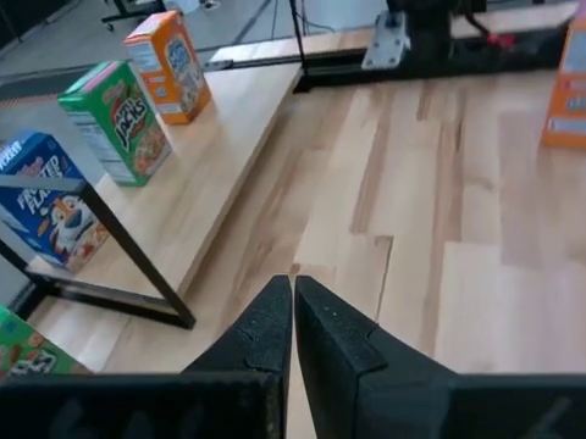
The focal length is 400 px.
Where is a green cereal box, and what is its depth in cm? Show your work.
Position in the image: (104, 104)
Edges: (86, 74), (153, 171)
Apparent size = √((153 − 86)² + (171 − 74)²) = 118 px
Real size ≈ 12.5 cm
Distance = focal length × real size / apparent size = 400 × 12.5 / 118 = 42.4 cm
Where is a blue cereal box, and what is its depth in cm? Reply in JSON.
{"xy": [48, 215], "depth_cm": 35.3}
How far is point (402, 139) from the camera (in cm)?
45.8
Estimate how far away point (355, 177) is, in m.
0.438
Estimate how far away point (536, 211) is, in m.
0.344
